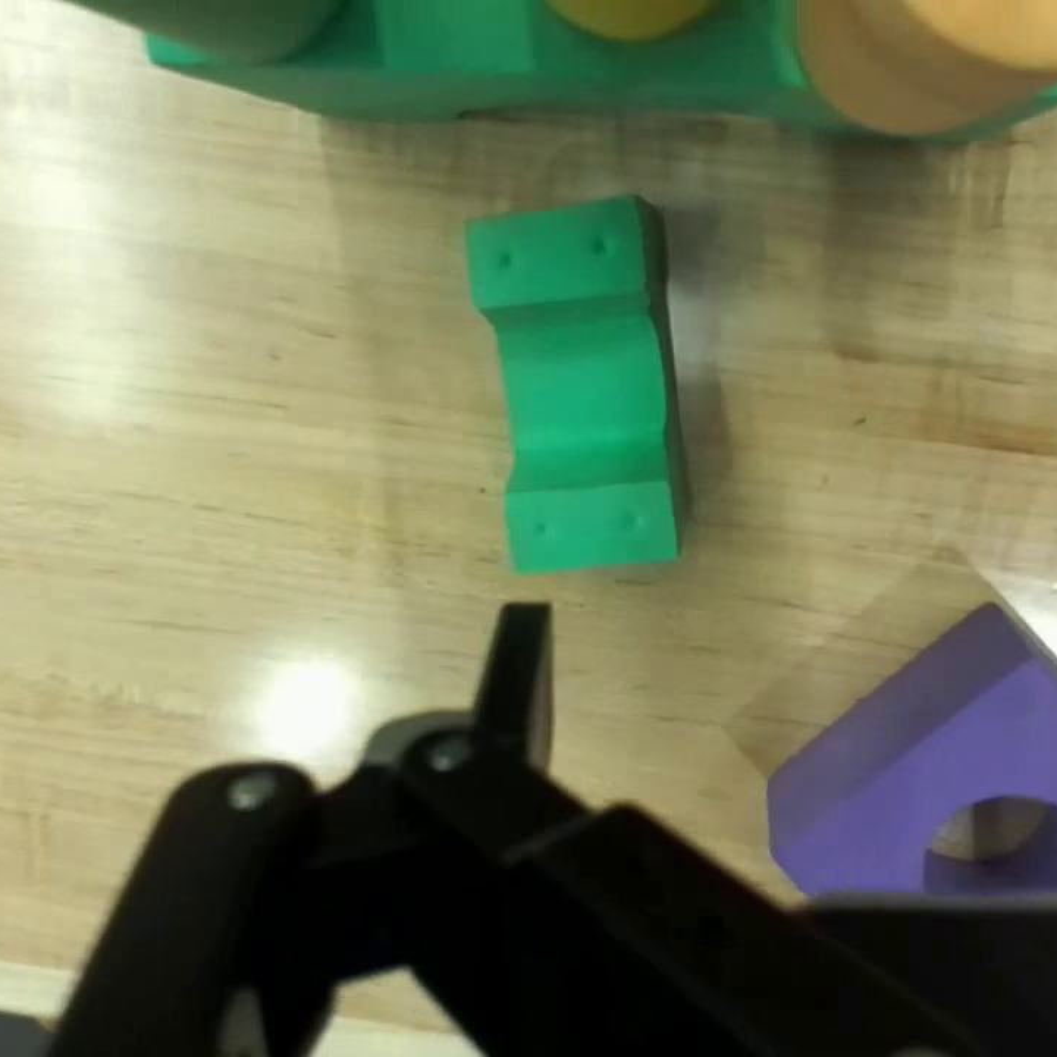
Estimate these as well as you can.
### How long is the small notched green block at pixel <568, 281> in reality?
75 mm

